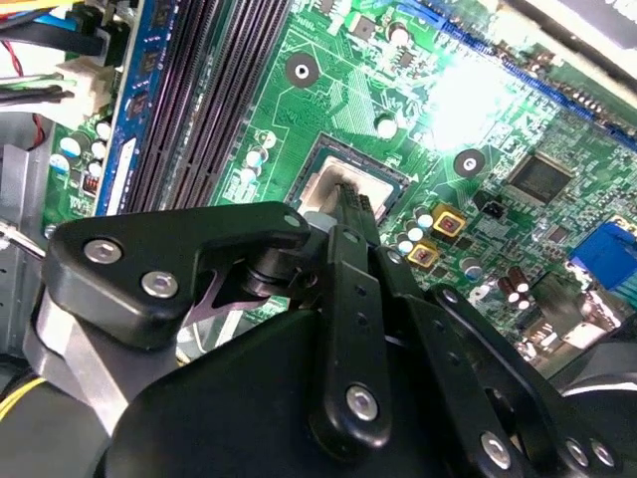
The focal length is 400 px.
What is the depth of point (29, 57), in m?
0.14
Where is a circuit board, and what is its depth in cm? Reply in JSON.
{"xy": [412, 99], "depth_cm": 14.7}
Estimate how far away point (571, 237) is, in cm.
17.4
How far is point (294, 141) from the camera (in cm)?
15.8
